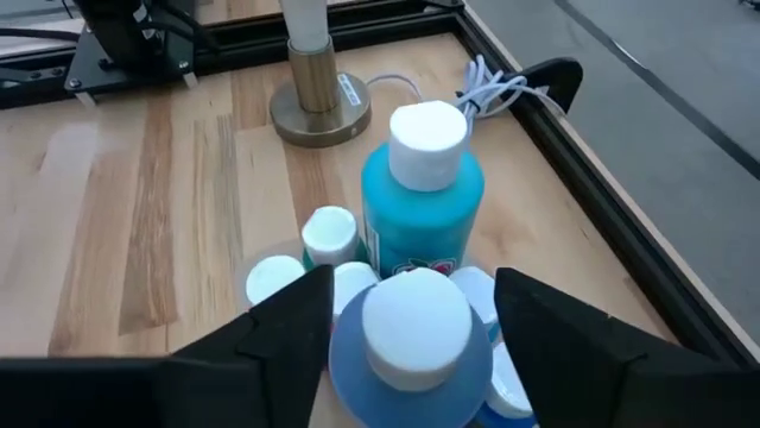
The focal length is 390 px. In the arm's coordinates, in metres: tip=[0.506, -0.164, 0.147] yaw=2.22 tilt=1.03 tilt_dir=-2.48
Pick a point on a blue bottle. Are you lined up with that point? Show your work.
Blue bottle: pixel (409, 350)
Going straight down, the gripper lands at: (418, 282)
Error right in the image: about -0.004 m
Error up in the image: about -0.021 m
Image right, in the arm's axes = (cos(yaw), sin(yaw)) = (cos(2.22), sin(2.22)) = (-0.605, 0.797)
Image up, in the arm's axes = (-sin(yaw), cos(yaw)) = (-0.797, -0.605)
Move = error right * image right + error up * image up = -0.004 * (-0.605, 0.797) + (-0.021) * (-0.797, -0.605) = (0.019, 0.010) m
Target = tip + move = (0.506, -0.164) + (0.019, 0.010) = (0.525, -0.154) m
Distance to move = sqrt(0.019^2 + 0.010^2) = 0.021 m
Lined up (within 0.02 m)? 0.021 >= 0.02, so no
